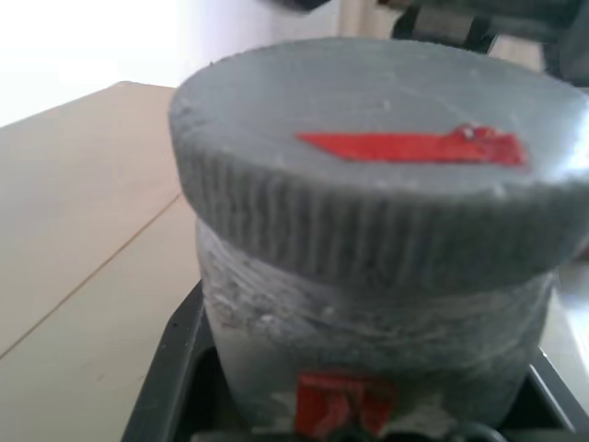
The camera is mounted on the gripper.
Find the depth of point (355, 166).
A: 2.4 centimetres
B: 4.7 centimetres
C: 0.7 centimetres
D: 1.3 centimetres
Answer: B
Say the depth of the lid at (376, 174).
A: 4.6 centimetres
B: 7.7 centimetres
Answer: A
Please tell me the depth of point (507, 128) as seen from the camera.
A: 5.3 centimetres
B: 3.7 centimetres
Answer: A
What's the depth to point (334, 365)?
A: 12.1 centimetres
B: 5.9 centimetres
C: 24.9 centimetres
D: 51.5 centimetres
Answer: B
